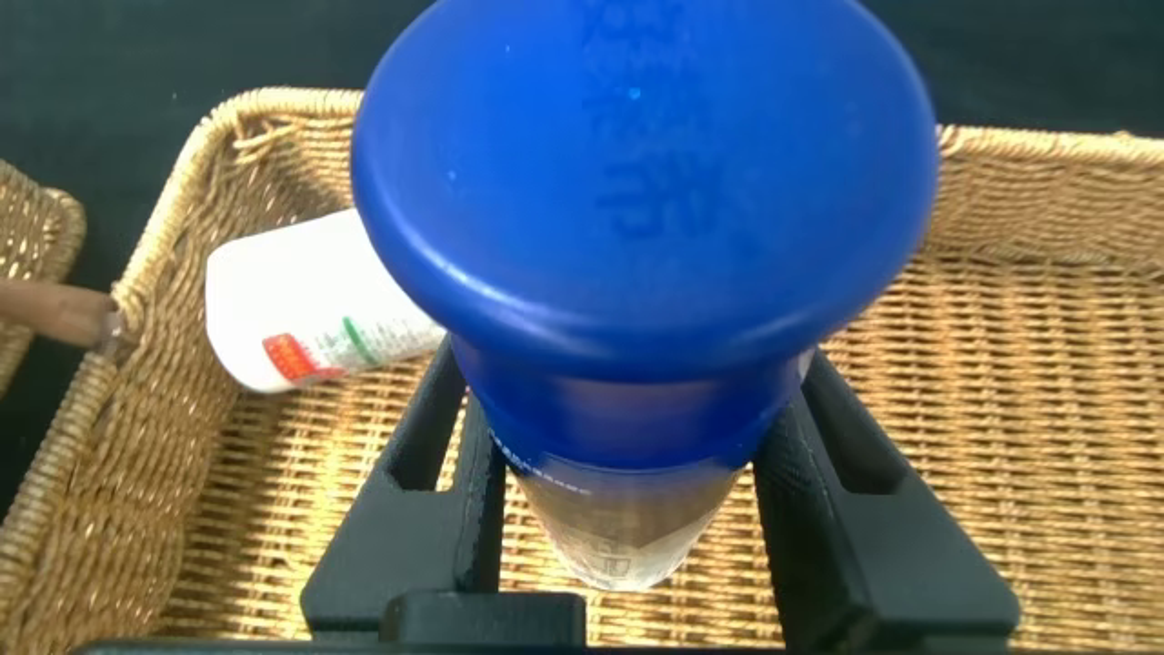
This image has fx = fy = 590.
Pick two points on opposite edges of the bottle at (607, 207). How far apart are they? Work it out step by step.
Real span ≈ 5.4 cm
Edge pixels: (394, 47), (801, 353)
Span in pixels = √((801 − 394)² + (353 − 47)²) = 509 px
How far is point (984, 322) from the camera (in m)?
0.23
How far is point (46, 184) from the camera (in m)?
0.29
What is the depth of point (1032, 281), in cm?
23.7
